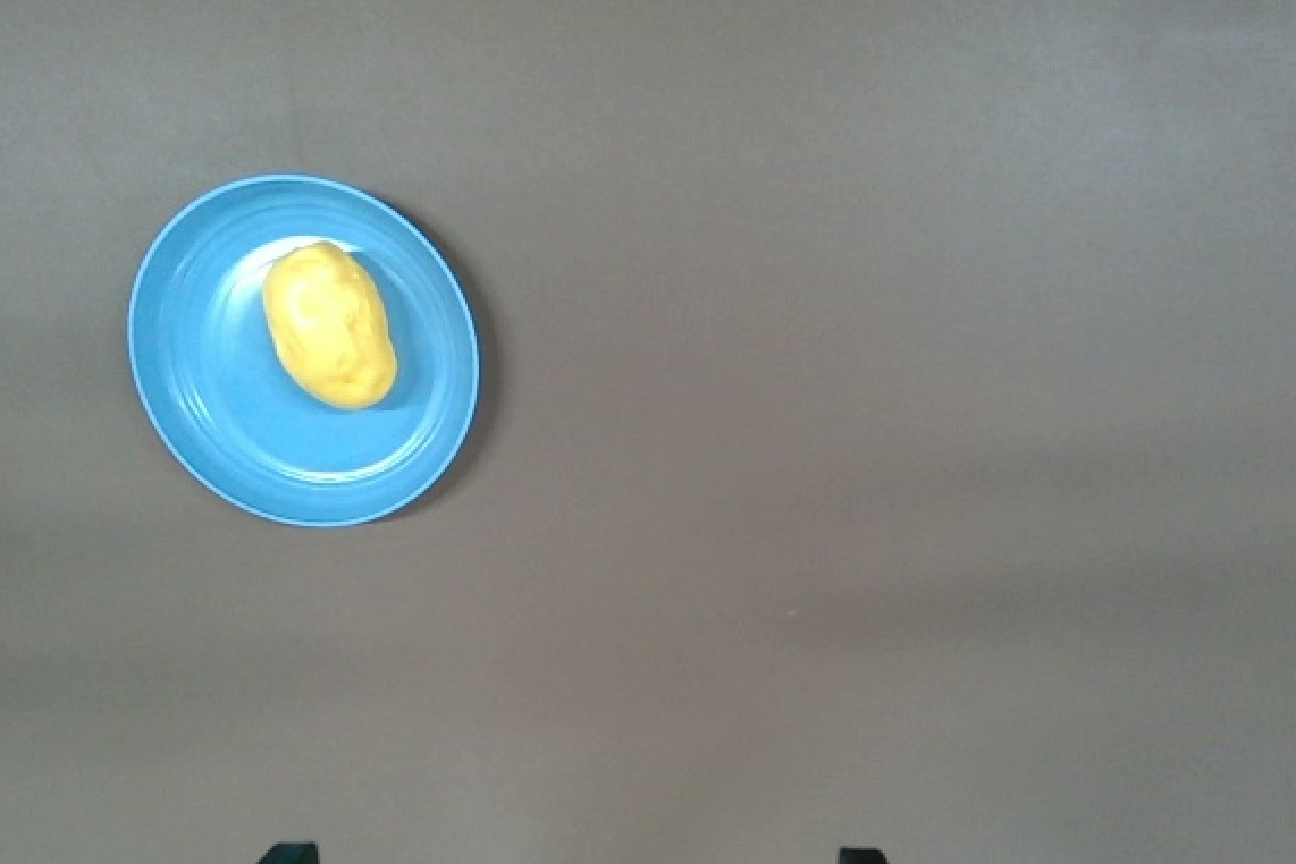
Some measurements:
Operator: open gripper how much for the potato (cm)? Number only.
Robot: 6.1
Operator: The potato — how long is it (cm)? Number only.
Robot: 8.9
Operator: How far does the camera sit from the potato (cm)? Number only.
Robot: 46.6
